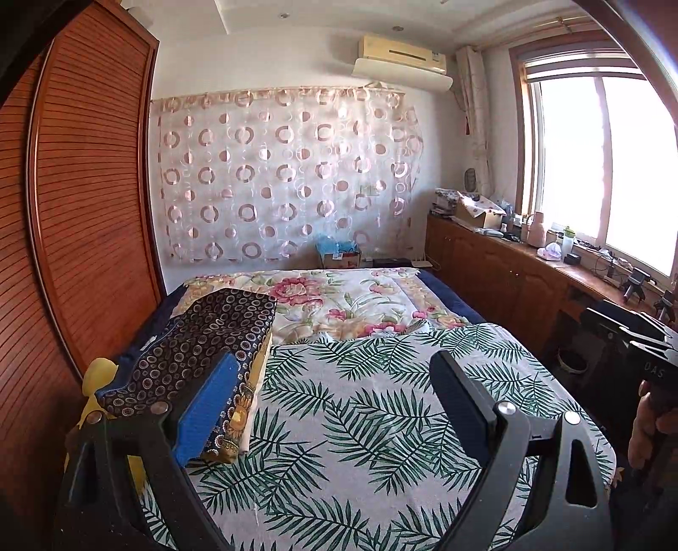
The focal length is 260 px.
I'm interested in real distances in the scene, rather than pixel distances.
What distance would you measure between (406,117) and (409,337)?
2.034m

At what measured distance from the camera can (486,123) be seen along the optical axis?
1572mm

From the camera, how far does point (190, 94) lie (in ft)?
4.652

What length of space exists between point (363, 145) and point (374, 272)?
1081 millimetres

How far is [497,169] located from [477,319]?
56.86 inches

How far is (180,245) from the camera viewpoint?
1.892 metres

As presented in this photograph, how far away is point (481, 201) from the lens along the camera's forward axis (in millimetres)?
1759

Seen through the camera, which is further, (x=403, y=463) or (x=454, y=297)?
(x=454, y=297)

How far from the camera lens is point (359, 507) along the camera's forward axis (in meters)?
0.199

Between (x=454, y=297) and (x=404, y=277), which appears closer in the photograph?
(x=454, y=297)

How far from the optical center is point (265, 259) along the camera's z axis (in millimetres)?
2068

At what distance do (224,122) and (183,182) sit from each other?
1.844ft

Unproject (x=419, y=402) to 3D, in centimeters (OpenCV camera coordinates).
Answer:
(12.5, 16.8, 33.6)

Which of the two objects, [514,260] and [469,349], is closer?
[469,349]

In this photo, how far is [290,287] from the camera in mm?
1299

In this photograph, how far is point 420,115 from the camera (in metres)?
1.800

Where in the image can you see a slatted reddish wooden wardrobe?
[85,191]

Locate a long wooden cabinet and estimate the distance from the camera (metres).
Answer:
(509,276), 1.333 metres

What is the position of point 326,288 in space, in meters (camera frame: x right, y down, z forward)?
(-0.027, 0.016, 1.298)
